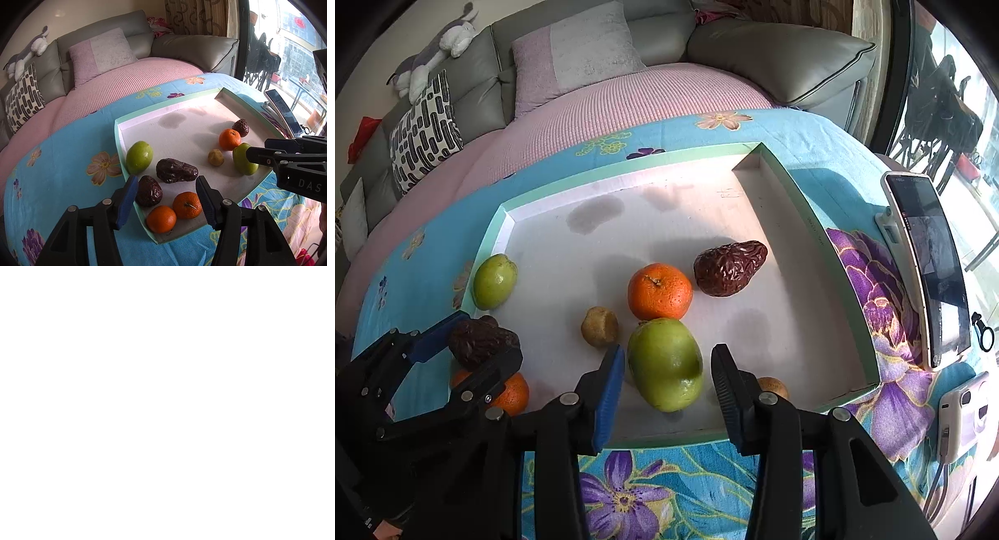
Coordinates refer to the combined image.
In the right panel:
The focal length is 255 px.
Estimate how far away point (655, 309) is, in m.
0.14
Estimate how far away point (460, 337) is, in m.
0.13
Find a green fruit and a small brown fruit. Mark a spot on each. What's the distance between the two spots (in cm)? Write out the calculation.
Green fruit: pixel (665, 365), depth ≈ 11.8 cm
Small brown fruit: pixel (599, 326), depth ≈ 15.1 cm
Offset in the image plane ≈ 4.3 cm
Depth offset = 15.1 - 11.8 = 3.3 cm
Straight-line distance = √(offset in the image plane² + depth offset²) = √(4.3² + 3.3²) = 5.4 cm
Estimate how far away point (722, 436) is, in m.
0.11
